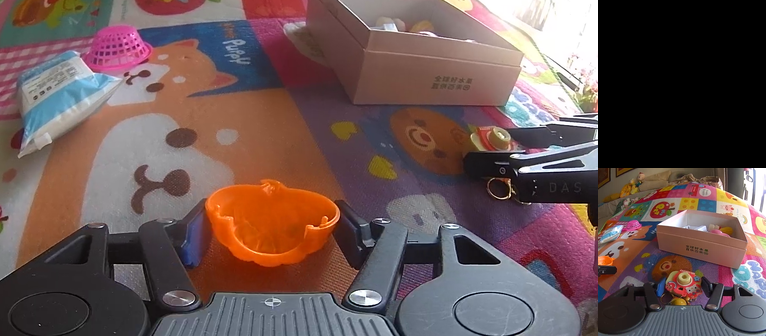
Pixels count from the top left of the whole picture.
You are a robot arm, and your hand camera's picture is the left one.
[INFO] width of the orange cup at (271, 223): 5.3 cm
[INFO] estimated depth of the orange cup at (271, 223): 13.8 cm
